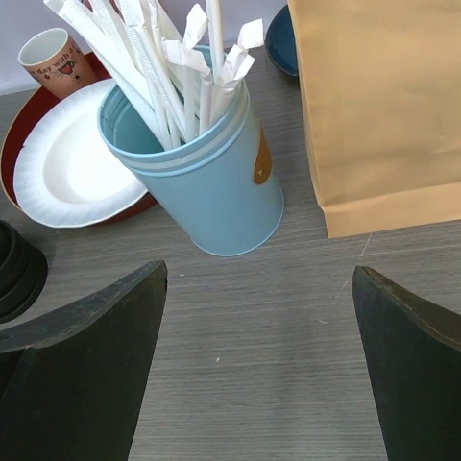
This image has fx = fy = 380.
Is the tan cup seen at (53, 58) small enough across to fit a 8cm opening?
Yes.
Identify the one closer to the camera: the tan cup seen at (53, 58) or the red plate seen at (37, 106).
The tan cup.
